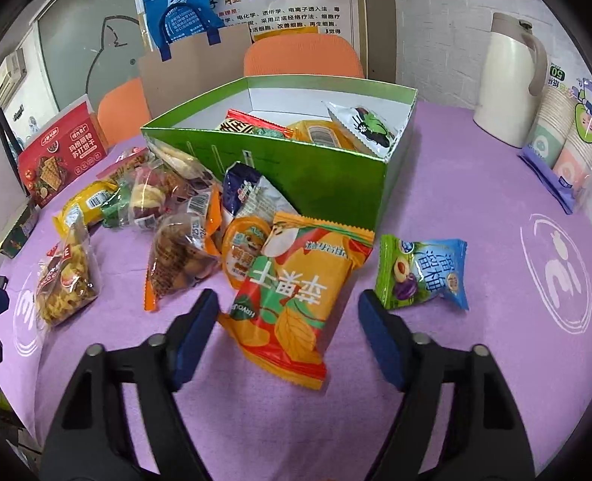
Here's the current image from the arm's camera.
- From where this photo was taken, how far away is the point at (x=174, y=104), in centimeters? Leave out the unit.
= 61.1
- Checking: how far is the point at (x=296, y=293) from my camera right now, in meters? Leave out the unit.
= 0.111
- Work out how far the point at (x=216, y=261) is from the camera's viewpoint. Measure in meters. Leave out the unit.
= 0.138
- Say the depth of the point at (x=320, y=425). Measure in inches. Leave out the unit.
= 3.3
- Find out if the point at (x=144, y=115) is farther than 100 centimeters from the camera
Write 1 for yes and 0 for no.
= 0
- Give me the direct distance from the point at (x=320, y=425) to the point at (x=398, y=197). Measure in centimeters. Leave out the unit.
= 17.4
